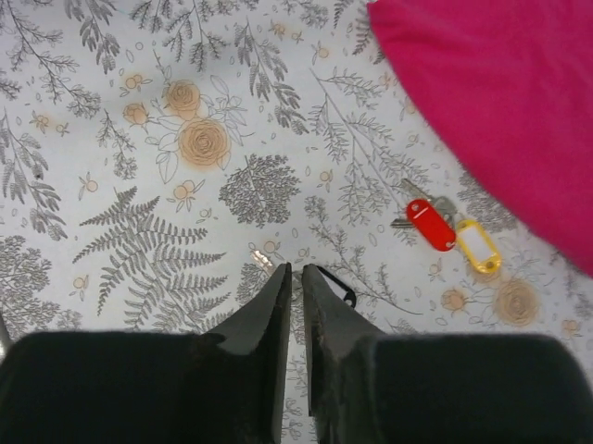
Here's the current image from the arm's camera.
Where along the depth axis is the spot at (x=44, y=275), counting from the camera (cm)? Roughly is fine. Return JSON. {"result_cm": 26}
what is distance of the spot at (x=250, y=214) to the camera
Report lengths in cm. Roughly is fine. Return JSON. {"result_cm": 29}
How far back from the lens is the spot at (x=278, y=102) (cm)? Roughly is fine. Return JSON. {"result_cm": 30}
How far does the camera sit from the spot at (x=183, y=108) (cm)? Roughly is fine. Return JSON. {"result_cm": 29}
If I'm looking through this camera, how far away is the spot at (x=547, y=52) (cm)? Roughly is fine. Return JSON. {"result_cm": 31}
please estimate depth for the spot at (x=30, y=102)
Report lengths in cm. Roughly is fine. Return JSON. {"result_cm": 28}
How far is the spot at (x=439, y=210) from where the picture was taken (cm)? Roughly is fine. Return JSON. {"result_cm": 30}
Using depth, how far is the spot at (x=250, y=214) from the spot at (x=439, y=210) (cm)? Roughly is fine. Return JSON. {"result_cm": 15}
